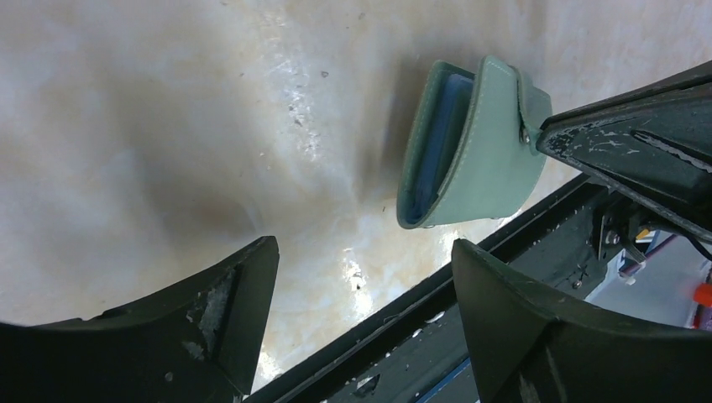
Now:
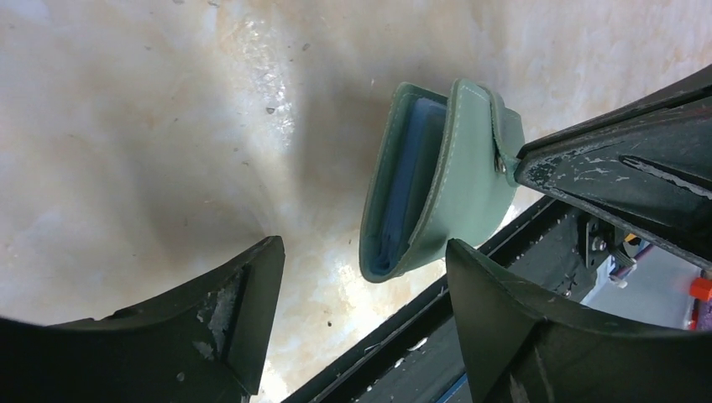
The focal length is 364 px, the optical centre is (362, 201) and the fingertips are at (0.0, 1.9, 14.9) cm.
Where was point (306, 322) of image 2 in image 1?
[337, 283]
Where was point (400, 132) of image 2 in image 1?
[434, 102]
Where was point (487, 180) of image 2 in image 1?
[512, 149]
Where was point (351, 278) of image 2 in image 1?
[381, 244]
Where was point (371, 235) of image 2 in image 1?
[407, 190]
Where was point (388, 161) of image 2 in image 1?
[423, 126]
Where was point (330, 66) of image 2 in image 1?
[381, 38]
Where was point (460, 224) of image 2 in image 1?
[485, 190]
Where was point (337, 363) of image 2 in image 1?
[359, 329]
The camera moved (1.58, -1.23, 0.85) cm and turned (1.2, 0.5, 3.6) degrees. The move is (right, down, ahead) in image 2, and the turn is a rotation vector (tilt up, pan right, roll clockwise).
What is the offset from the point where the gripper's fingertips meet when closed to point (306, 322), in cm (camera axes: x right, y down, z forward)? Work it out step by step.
Match in image 1: (337, 283)
Lens distortion: small
Without the rotation = (337, 283) rotated by (-1.2, -0.5, -3.6) degrees = (339, 293)
Parallax in x = 339 − 306 = 33 px
Pixels from centre = 339 − 362 = -23 px
Depth = (focal length × move right − pixels from centre × move ahead) ÷ parallax = (364 × 1.58 − (-23) × 0.85) ÷ 33 = (575.12 − (-19.55)) ÷ 33 = 594.67 ÷ 33 = 18.0 cm
Right of the camera = (x − centre x) × depth ÷ focal length = (306 − 362) × 18.0 ÷ 364 = -2.8 cm
Down from the camera = (y − centre y) × depth ÷ focal length = (322 − 201) × 18.0 ÷ 364 = 6.0 cm
Offset = (right, down, depth) − fingertips = (-2.8, 6.0, 18.0) − (0.0, 1.9, 14.9) = (-2.8, 4.1, 3.1) cm
Would closing now pinch that exact spot? no
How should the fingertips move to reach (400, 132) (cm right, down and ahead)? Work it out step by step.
Match in image 1: (434, 102)
Lens distortion: small
Without the rotation = (434, 102) rotated by (-1.2, -0.5, -3.6) degrees = (424, 106)
Parallax in y = 106 − 132 = -26 px
Pixels from centre = 106 − 201 = -95 px
Depth = (focal length × move down − pixels from centre × move ahead) ÷ parallax = (364 × (-1.23) − (-95) × 0.85) ÷ (-26) = (-447.72 − (-80.75)) ÷ (-26) = -366.97 ÷ (-26) = 14.1 cm
Right of the camera = (x − centre x) × depth ÷ focal length = (400 − 362) × 14.1 ÷ 364 = 1.5 cm
Down from the camera = (y − centre y) × depth ÷ focal length = (132 − 201) × 14.1 ÷ 364 = -2.7 cm
Offset = (right, down, depth) − fingertips = (1.5, -2.7, 14.1) − (0.0, 1.9, 14.9) = (1.5, -4.6, -0.8) cm
Would closing now pinch that exact spot? no
